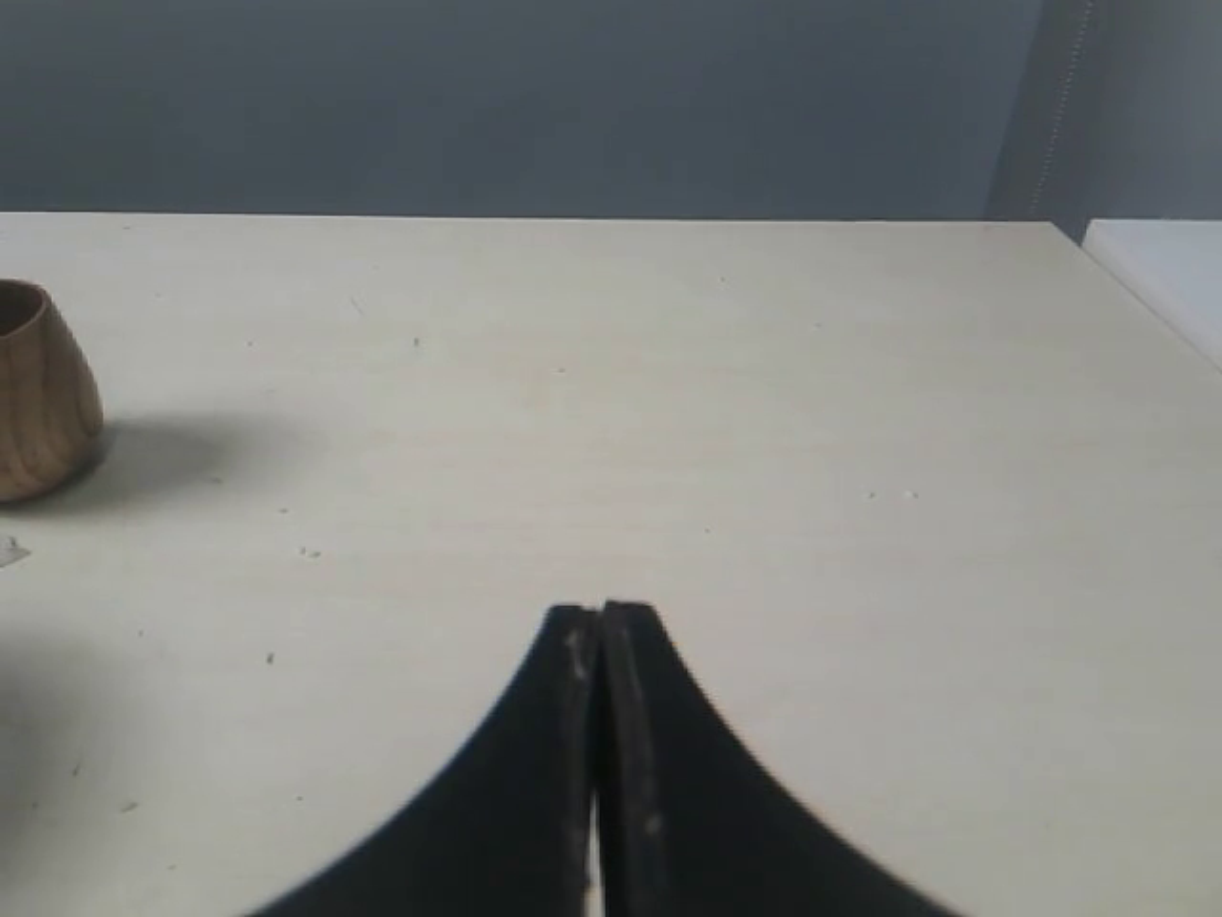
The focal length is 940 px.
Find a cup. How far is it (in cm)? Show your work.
Location: (48, 390)
Edges: (51, 302), (51, 488)
Size in the image = 488 - 302 = 186 px
Actual size ≈ 7.7 cm
Distance from the camera = focal length × actual size / size in the image = 940 × 7.7 / 186 = 38.9 cm
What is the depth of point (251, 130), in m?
0.79
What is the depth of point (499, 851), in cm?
6.6
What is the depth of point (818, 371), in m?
0.51
